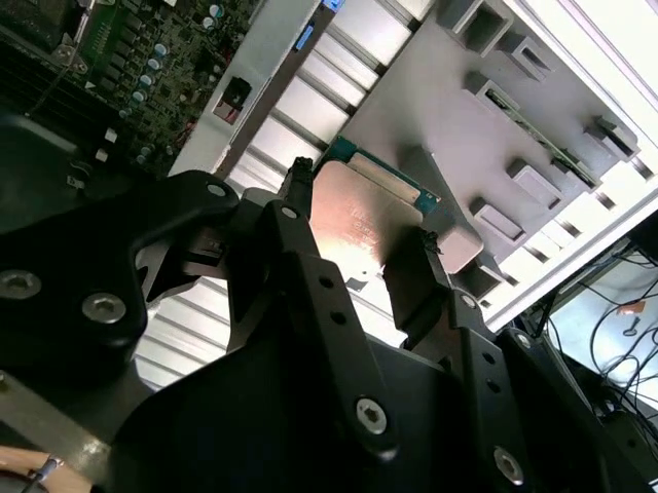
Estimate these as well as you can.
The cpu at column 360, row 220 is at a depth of 0.15 metres.
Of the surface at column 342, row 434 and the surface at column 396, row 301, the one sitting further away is the surface at column 396, row 301.
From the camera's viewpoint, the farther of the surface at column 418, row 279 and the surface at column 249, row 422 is the surface at column 418, row 279.
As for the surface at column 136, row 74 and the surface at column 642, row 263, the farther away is the surface at column 642, row 263.
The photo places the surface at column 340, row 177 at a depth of 0.14 metres.
